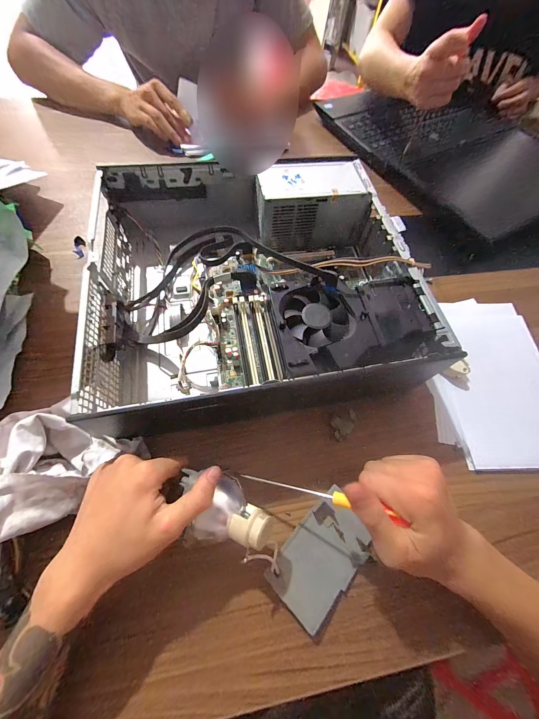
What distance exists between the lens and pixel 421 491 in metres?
0.199

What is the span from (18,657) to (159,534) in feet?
0.354

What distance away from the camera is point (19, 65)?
56.6cm

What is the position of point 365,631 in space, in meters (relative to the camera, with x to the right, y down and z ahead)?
(0.092, 0.260, 0.255)

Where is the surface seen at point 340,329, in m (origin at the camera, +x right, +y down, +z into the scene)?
(0.081, -0.034, 0.303)

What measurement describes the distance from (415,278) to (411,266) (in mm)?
16

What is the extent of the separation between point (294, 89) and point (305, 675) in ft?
3.577

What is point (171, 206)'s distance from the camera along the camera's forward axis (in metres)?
0.399

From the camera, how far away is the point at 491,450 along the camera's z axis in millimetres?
483

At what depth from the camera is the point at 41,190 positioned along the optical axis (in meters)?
0.470

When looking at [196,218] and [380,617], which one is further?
[196,218]

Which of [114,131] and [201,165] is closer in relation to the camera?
[201,165]

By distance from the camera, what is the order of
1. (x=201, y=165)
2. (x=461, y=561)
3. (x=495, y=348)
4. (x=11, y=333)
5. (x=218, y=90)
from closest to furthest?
(x=461, y=561), (x=11, y=333), (x=201, y=165), (x=495, y=348), (x=218, y=90)

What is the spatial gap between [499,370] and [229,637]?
1.765 ft

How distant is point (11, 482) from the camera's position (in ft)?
0.759

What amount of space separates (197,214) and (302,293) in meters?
0.227

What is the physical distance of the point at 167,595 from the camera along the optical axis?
25.5cm

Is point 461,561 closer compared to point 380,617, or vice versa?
point 461,561

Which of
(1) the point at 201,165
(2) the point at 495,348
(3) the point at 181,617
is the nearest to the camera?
(3) the point at 181,617

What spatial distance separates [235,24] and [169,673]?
1.132 metres

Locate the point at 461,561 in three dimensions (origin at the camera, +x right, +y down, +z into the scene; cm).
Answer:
(15.5, 16.3, 21.5)

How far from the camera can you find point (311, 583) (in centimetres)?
25.6

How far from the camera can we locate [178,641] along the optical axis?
0.247 meters
